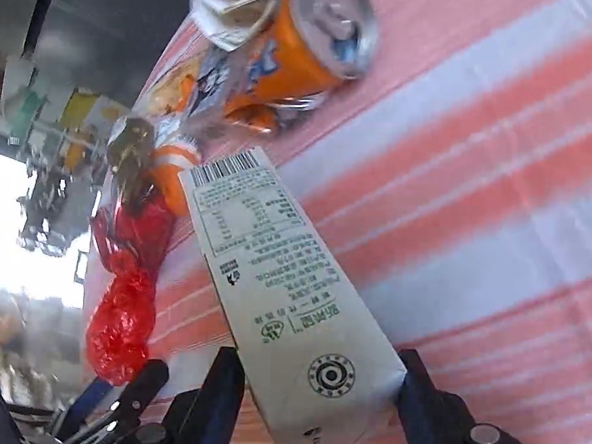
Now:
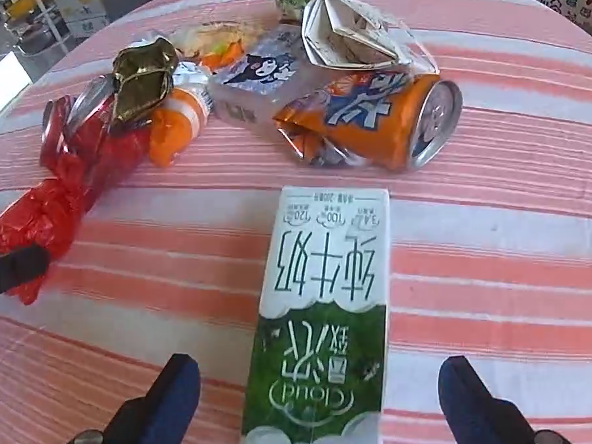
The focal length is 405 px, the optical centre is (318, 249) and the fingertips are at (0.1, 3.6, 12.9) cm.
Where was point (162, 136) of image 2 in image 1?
[168, 191]
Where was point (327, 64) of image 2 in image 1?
[241, 42]
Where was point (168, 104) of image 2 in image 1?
[154, 164]
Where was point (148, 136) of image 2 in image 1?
[163, 198]
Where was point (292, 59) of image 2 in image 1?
[226, 58]
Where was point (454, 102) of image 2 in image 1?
out of view
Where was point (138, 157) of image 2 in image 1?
[167, 219]
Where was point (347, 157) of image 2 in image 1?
[298, 105]
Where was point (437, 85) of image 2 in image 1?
out of view
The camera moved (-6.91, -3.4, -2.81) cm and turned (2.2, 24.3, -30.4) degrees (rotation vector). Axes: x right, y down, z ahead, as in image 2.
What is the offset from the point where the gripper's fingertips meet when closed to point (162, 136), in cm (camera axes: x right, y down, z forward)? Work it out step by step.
In image 1: (168, 191)
Lens distortion: noticeable, but triangulation still works here
With the camera's turn undone = (168, 191) rotated by (-2.2, -24.3, 30.4) degrees = (0, 54)
Parallax in x = 0 - 162 = -162 px
Pixels from centre = 0 - 318 = -318 px
Depth = (focal length × move right - pixels from centre × move ahead) / parallax = (405 × (-6.91) - (-318) × (-2.81)) / (-162) = (-2798.55 - 893.58) / (-162) = -3692.13 / (-162) = 22.8 cm
Right of the camera ≈ -9.5 cm
Down from the camera ≈ -6.9 cm
From the fingertips = (right, down, depth) - fingertips = (-9.5, -6.9, 22.8) - (0.1, 3.6, 12.9) = (-9.6, -10.5, 9.9) cm
Between the fingers? no
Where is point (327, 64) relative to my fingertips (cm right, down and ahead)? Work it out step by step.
In image 1: (241, 42)
Lens distortion: noticeable, but triangulation still works here
With the camera's turn undone = (241, 42) rotated by (-2.2, -24.3, 30.4) degrees = (184, -21)
Parallax in x = 184 - 327 = -143 px
Pixels from centre = 184 - 318 = -134 px
Depth = (focal length × move right - pixels from centre × move ahead) / parallax = (405 × (-6.91) - (-134) × (-2.81)) / (-143) = (-2798.55 - 376.54) / (-143) = -3175.09 / (-143) = 22.2 cm
Right of the camera ≈ 0.5 cm
Down from the camera ≈ -11.0 cm
From the fingertips = (right, down, depth) - fingertips = (0.5, -11.0, 22.2) - (0.1, 3.6, 12.9) = (0.4, -14.6, 9.3) cm
Between the fingers? no
